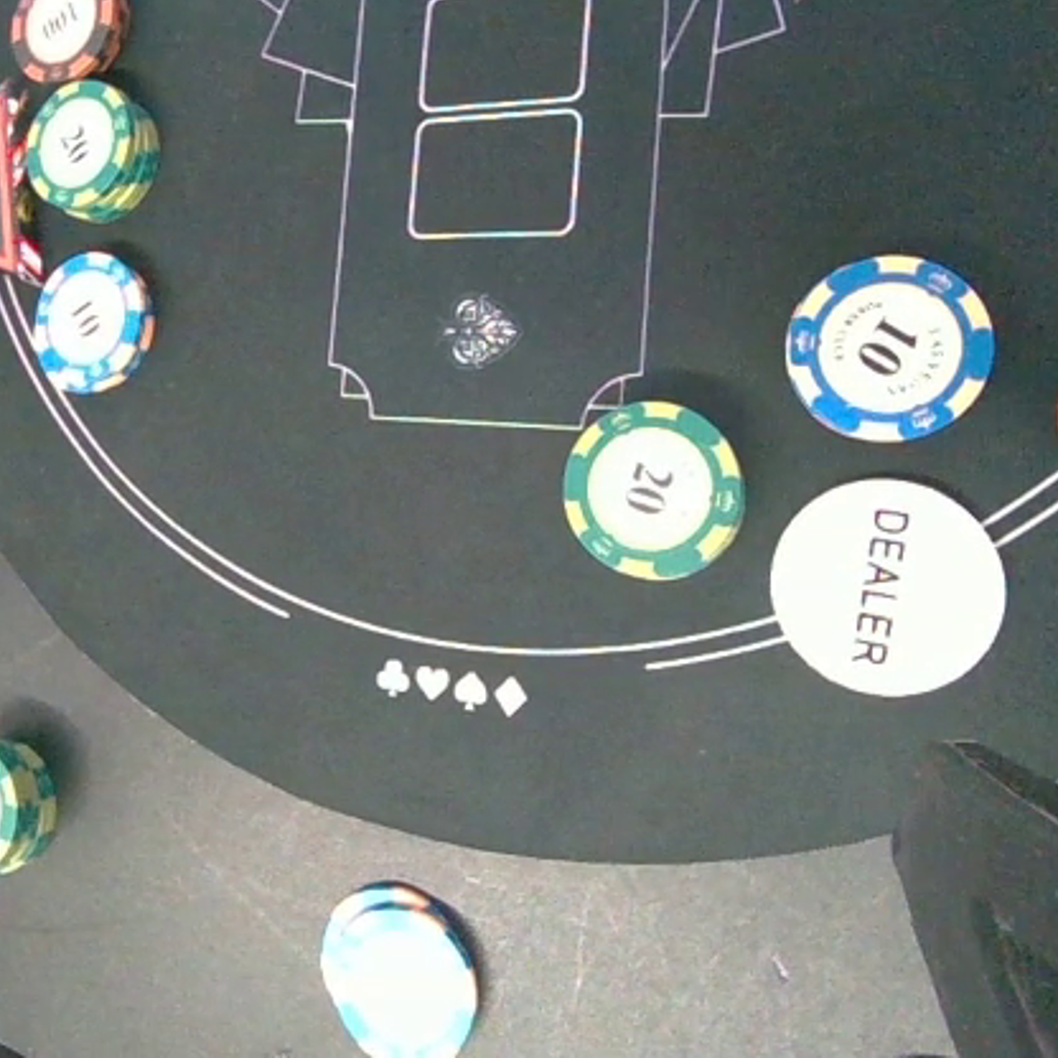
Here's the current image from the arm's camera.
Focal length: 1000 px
Looking at the green chip at pixel x=654, y=487, how wide is it?
A: 9 cm
B: 4 cm
C: 19 cm
Answer: B
In three-dimensional space, how far apart are the blue chip at pixel x=891, y=344 and the green chip at pixel x=654, y=487?
A: 6 cm
B: 11 cm
C: 3 cm
Answer: A
